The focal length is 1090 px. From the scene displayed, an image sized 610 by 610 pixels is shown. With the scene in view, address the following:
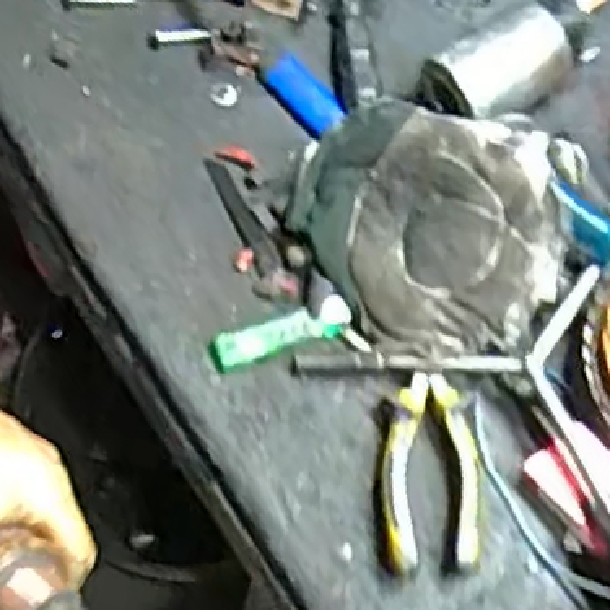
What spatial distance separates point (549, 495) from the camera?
585 millimetres

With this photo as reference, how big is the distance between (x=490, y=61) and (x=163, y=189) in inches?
7.88

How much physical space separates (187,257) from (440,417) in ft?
0.568

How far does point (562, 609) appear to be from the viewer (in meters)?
0.570

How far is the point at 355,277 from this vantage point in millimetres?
613

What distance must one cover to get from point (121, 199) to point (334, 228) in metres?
0.133

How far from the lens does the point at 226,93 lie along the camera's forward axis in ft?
2.185

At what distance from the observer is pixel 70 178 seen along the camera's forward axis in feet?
2.137

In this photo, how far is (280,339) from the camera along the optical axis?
614 mm

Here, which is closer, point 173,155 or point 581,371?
point 581,371

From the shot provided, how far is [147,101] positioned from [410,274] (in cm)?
19.3

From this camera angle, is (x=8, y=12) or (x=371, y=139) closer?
(x=371, y=139)

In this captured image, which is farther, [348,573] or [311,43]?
[311,43]

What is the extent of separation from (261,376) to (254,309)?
0.040 m

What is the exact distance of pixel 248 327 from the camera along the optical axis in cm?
61.2

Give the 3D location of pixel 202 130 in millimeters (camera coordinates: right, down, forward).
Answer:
(-62, -103, 664)

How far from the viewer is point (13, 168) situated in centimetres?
68.6

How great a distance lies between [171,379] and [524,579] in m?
0.222

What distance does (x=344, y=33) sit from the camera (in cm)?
66.2

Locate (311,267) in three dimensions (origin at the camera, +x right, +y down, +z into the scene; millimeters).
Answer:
(3, -21, 626)

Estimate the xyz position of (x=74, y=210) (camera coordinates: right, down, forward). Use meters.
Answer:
(-0.136, -0.055, 0.645)
